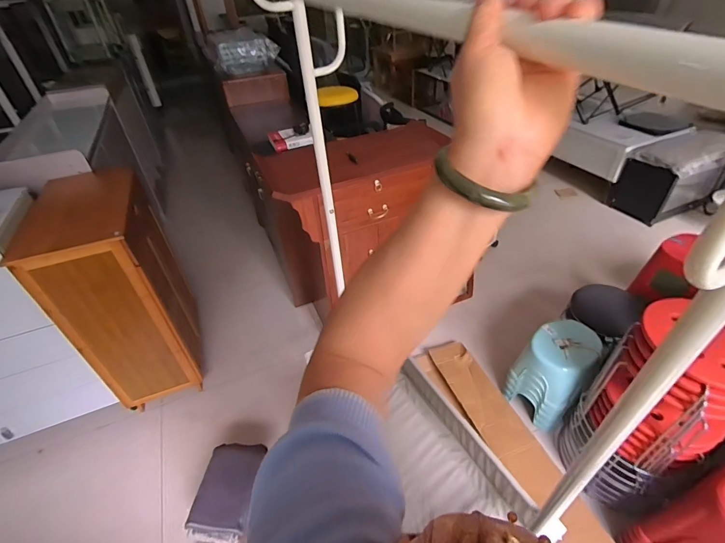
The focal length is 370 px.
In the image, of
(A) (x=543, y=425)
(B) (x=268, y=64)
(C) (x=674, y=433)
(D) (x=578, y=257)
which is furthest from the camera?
(B) (x=268, y=64)

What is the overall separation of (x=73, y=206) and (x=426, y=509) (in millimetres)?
1529

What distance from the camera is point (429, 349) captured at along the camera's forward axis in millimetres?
1848

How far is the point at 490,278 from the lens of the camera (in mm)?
2260

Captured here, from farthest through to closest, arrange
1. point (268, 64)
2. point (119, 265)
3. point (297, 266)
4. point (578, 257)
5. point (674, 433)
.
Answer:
point (268, 64)
point (578, 257)
point (297, 266)
point (119, 265)
point (674, 433)

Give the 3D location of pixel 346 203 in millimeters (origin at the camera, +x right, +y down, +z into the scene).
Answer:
(-63, -273, 1485)

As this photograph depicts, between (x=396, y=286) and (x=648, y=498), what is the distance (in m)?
1.403

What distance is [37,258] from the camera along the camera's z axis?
1123 millimetres

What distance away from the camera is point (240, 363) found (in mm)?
1864

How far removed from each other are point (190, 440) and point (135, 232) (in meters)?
0.886

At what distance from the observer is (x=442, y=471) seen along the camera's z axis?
113.7cm

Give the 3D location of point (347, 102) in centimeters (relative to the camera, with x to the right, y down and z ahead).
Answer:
(-9.2, -105.4, 231.2)

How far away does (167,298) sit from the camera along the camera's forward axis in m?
1.528

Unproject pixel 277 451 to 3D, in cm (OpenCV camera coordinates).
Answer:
(-5.6, 11.9, 24.5)

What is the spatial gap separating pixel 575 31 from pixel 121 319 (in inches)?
63.33

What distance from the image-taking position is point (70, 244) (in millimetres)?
1205

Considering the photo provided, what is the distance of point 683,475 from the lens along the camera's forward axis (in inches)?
43.70

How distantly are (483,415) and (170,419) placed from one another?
4.399ft

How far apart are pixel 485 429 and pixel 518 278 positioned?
41.15 inches

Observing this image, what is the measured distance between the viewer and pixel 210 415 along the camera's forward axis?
5.366 feet

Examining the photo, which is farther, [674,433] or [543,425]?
[543,425]

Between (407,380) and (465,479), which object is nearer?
(465,479)

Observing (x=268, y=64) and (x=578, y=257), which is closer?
(x=578, y=257)
